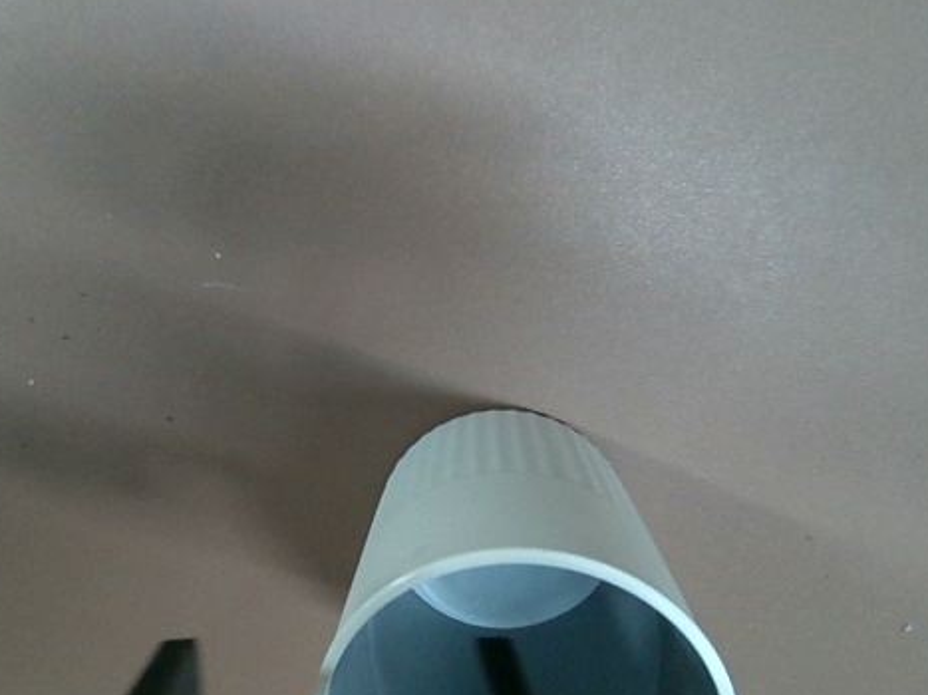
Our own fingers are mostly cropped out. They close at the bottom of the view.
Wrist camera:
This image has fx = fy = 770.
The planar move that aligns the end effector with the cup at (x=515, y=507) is 0.037 m to the right and 0.037 m up.
